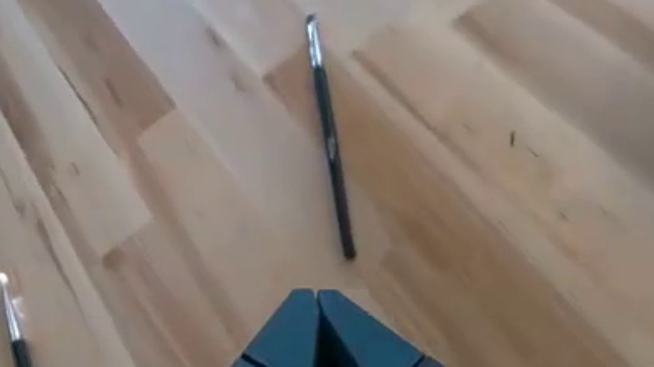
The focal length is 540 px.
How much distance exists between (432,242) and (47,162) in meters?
0.215

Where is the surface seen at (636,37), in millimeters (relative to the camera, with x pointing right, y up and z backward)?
(142, 67, -269)

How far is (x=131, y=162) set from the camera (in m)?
0.284

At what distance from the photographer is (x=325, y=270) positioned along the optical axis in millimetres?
243

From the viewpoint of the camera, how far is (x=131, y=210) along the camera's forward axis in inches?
10.68

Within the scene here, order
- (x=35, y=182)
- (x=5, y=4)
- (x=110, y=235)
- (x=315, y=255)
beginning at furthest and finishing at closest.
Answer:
(x=5, y=4) → (x=35, y=182) → (x=110, y=235) → (x=315, y=255)

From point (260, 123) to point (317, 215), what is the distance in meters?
0.061

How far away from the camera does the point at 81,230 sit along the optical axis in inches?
10.68

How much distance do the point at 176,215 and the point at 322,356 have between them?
197mm

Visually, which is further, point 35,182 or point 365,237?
point 35,182

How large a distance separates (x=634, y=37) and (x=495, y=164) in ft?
0.297

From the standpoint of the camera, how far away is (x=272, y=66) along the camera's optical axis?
295mm

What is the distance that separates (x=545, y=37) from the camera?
277 millimetres

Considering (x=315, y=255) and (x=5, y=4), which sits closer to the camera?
(x=315, y=255)

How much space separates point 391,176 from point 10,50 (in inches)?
10.29

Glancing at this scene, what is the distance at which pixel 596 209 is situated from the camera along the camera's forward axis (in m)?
0.238

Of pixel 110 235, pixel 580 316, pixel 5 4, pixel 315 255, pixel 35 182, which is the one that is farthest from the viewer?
pixel 5 4

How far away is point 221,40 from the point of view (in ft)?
1.015

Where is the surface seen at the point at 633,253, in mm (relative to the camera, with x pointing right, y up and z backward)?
(122, -29, -228)

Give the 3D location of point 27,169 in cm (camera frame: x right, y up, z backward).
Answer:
(-17.2, 0.8, -29.3)

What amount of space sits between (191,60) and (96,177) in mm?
85

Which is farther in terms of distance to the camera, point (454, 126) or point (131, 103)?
point (131, 103)

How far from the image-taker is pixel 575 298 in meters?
0.223
